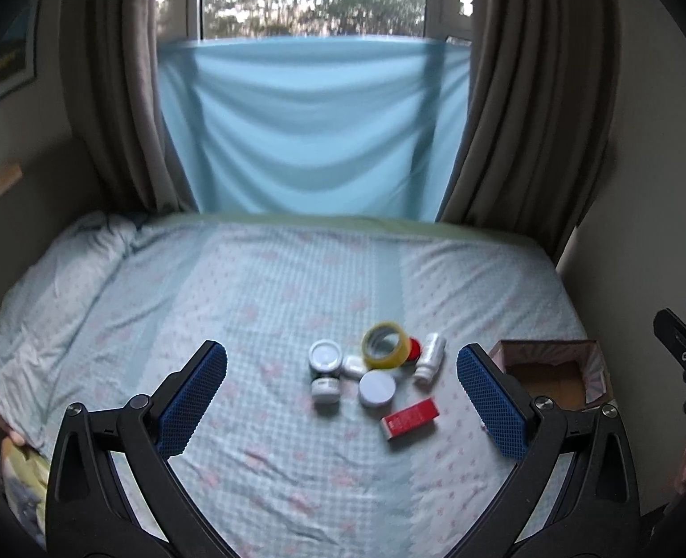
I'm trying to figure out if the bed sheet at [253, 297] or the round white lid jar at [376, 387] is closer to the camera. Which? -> The round white lid jar.
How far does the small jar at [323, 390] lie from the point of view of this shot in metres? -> About 0.47 metres.
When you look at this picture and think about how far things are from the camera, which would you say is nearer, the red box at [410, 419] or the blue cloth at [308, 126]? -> The red box.
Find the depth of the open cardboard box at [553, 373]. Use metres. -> About 0.50 metres.
